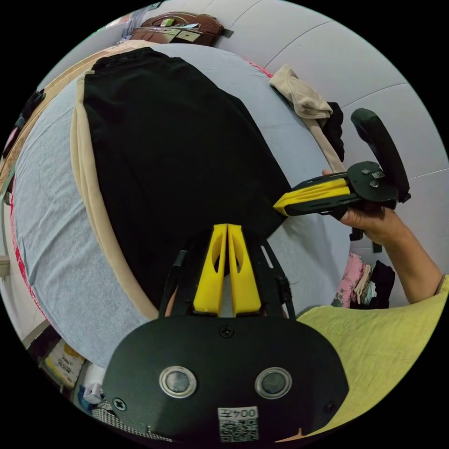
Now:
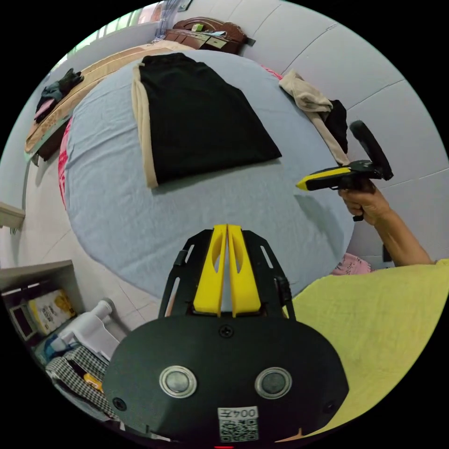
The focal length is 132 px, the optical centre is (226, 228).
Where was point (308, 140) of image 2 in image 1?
[312, 160]
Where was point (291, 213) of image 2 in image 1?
[307, 269]
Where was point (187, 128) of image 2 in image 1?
[177, 199]
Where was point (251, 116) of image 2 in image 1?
[263, 151]
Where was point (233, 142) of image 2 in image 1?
[248, 209]
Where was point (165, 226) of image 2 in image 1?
hidden
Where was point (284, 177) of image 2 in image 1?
[301, 231]
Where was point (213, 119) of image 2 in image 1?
[213, 168]
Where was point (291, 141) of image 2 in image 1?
[300, 170]
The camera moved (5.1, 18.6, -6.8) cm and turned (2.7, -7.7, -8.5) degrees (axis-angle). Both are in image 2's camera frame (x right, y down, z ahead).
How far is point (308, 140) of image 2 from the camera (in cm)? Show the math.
In image 1: (312, 160)
Lens distortion: too large to triangulate
Depth by eye ≈ 40.7 cm
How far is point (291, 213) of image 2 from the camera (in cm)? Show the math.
In image 1: (307, 269)
Lens distortion: too large to triangulate
Depth by eye ≈ 31.8 cm
